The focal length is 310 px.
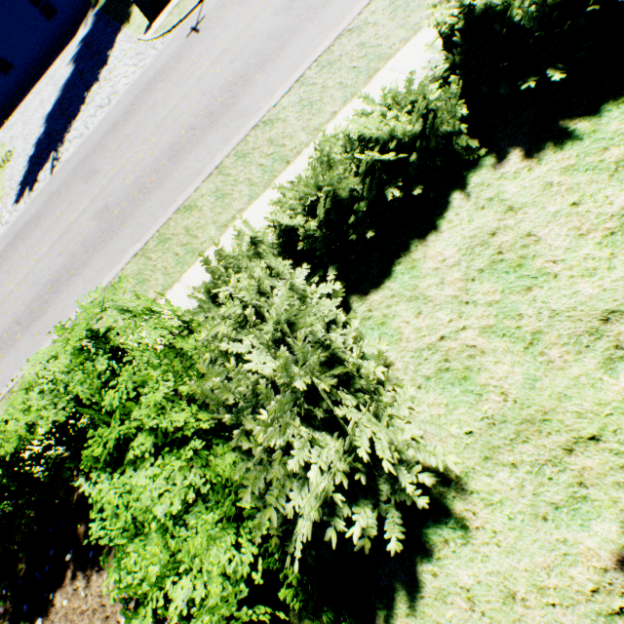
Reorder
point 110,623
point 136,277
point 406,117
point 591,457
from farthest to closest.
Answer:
point 136,277
point 110,623
point 406,117
point 591,457

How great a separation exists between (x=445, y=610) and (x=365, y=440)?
6.32 feet

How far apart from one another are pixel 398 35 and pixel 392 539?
8.15m

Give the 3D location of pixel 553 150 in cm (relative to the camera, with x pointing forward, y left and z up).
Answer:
(405, -314, 210)

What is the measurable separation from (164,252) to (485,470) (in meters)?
7.19

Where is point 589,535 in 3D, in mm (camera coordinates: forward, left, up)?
(2764, -2457, -1982)

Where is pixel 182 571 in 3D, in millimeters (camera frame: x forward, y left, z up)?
(2812, 1165, -2342)

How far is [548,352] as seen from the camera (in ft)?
11.0

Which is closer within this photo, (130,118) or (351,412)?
(351,412)

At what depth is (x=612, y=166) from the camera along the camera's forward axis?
3678 mm

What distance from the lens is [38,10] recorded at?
2134 cm

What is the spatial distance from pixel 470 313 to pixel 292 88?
6511mm

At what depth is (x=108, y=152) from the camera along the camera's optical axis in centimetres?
1112

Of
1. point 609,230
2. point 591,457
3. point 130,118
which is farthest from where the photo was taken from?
point 130,118

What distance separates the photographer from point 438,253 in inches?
169

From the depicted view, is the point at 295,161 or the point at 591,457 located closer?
the point at 591,457

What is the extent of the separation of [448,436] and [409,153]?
144 inches

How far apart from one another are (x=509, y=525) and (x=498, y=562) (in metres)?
0.35

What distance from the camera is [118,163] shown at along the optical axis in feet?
34.1

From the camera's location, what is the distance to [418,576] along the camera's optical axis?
3203 millimetres

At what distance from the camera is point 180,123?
9297 mm

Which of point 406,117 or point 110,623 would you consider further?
point 110,623

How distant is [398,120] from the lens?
14.3 ft
